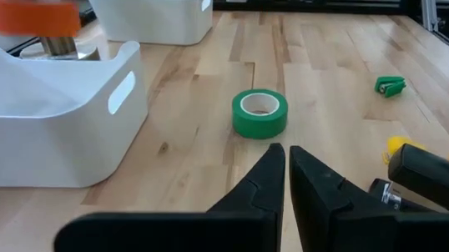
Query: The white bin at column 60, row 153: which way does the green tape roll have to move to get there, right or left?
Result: Left
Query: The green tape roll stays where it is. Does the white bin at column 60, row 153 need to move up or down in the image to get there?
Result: Up
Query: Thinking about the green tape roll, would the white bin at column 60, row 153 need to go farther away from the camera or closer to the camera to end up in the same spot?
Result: Farther
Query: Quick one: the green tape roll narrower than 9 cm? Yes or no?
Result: Yes
